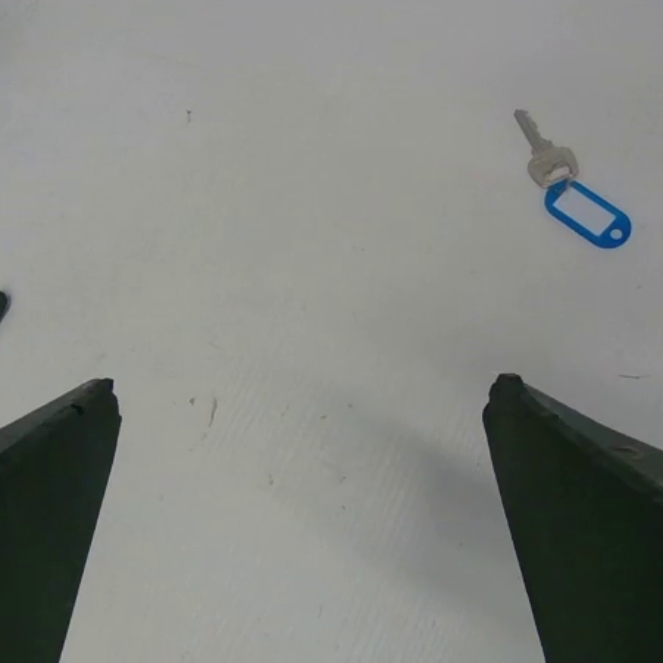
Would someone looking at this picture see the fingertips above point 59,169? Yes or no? No
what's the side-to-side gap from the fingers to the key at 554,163 Right by 14 cm
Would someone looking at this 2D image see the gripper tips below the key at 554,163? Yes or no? Yes
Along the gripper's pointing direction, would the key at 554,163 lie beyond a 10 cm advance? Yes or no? Yes
